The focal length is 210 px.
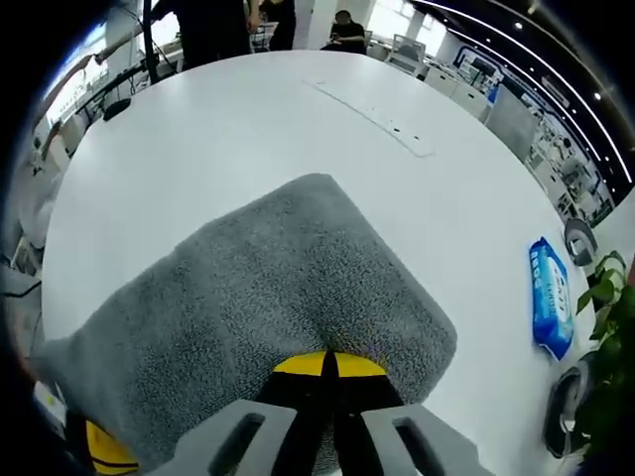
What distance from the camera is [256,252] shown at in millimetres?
119

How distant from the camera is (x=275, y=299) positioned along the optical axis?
0.359 ft

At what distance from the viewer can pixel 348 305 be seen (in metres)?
0.112

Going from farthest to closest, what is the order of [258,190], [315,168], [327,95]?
[327,95]
[315,168]
[258,190]

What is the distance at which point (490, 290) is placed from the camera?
0.535 feet

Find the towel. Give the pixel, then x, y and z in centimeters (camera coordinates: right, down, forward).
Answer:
[268, 287], at (-3.2, 1.9, 11.2)

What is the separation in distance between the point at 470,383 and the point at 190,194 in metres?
0.290

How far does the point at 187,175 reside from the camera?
16.0cm

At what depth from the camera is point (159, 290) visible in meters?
0.098

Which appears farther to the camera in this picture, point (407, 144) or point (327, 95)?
point (327, 95)

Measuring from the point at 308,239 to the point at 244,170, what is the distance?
103mm

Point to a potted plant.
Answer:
(607, 297)

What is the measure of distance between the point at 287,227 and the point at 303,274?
0.106ft

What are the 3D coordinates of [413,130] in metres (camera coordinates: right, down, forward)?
(0.141, -0.198, 0.273)

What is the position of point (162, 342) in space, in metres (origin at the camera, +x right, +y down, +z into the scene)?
(-0.094, 0.052, 0.085)

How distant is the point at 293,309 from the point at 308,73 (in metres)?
0.488

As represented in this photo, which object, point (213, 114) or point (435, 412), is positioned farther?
point (213, 114)

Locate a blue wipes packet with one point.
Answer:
(551, 296)

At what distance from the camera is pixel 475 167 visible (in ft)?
0.898

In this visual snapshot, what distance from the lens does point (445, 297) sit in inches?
5.91
